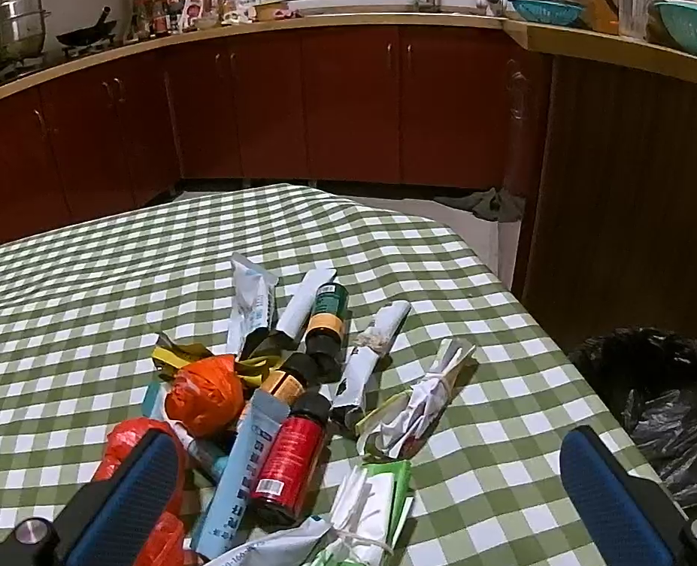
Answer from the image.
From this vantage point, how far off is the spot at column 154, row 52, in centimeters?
171 cm.

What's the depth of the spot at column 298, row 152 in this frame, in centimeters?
192 cm.

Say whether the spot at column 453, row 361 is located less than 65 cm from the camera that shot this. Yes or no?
Yes.

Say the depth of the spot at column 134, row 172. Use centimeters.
175 cm.

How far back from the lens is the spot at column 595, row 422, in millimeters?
228 mm.

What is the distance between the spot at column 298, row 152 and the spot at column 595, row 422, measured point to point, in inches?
72 in.

